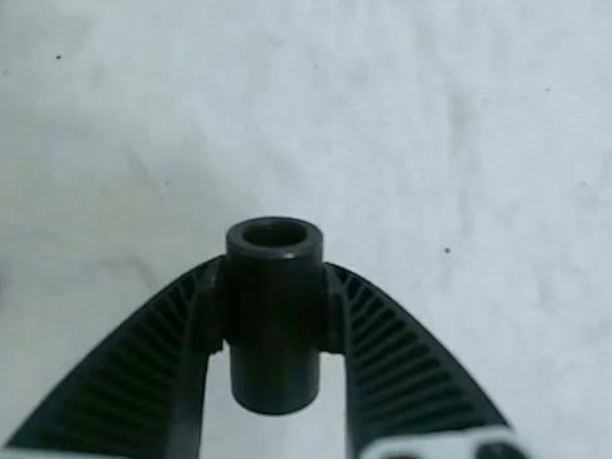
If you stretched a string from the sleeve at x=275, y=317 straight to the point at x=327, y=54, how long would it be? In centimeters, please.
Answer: 6.7
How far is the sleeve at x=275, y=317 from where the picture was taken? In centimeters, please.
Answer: 11.7
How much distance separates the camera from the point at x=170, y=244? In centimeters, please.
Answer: 14.7
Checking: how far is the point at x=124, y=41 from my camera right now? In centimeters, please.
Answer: 14.1
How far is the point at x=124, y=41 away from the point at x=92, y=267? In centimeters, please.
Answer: 5.6
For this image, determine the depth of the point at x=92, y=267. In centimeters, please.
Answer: 14.7
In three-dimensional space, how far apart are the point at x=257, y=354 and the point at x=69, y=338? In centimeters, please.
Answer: 5.7
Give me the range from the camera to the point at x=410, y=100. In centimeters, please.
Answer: 14.6
